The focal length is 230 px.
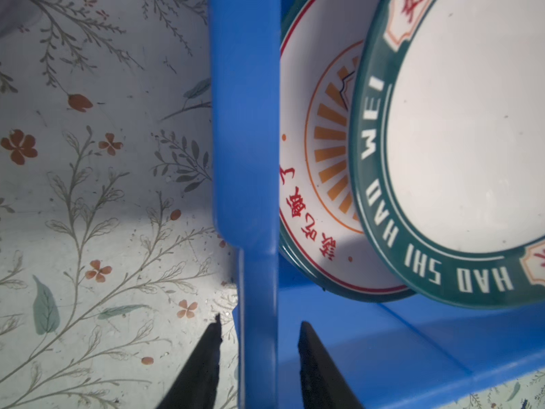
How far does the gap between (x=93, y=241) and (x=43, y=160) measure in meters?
0.052

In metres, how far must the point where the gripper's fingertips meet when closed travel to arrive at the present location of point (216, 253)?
0.081

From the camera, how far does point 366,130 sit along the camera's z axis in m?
0.100

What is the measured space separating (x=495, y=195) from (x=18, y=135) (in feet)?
0.867

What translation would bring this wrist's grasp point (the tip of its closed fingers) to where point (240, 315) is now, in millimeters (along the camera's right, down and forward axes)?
(-3, -18, -22)

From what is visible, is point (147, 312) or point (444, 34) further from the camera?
point (147, 312)

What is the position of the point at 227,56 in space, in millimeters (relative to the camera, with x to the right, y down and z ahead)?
(-13, -38, 63)

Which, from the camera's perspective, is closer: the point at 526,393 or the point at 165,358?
the point at 165,358

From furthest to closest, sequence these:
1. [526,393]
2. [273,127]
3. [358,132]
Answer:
[526,393], [358,132], [273,127]

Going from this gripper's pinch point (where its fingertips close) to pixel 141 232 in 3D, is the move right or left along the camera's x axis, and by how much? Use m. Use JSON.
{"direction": "left", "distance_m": 0.080}

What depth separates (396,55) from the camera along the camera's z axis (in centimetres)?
9.7

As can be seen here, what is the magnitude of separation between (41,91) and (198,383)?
0.164 meters

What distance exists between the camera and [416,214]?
12.7 cm

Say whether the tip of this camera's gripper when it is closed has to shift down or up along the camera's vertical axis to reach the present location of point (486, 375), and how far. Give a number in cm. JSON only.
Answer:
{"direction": "down", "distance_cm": 2.8}

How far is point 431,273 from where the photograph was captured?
0.132 metres

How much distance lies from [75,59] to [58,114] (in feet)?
0.103

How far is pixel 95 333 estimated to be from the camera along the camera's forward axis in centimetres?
14.4

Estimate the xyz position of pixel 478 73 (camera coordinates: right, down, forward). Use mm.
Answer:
(91, -55, 109)

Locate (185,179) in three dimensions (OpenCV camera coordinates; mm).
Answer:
(-60, -16, 153)

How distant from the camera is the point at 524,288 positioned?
0.143m

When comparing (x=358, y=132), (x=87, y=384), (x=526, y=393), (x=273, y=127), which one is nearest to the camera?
(x=273, y=127)

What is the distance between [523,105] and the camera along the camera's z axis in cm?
11.7

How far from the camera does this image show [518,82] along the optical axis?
4.46 inches

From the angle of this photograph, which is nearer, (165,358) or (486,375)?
(486,375)

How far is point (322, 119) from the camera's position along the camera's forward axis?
0.146m

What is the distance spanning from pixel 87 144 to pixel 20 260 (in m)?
0.075
